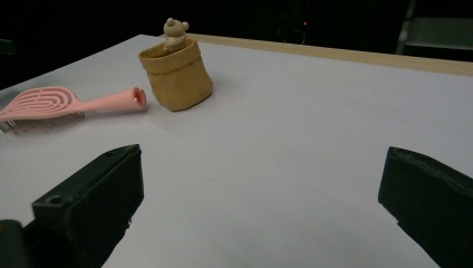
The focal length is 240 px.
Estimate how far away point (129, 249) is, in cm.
18.7
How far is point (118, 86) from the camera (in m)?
0.43
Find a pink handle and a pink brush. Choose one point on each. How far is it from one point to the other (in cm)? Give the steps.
Pink handle: pixel (128, 99), depth ≈ 32.7 cm
Pink brush: pixel (45, 107), depth ≈ 34.1 cm
Difference across the image ≈ 12.6 cm
Depth difference = 34.1 − 32.7 = 1.4 cm
Distance = √(difference across the image² + depth difference²) = √(12.6² + 1.4²) = 12.7 cm
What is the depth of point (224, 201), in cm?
20.8
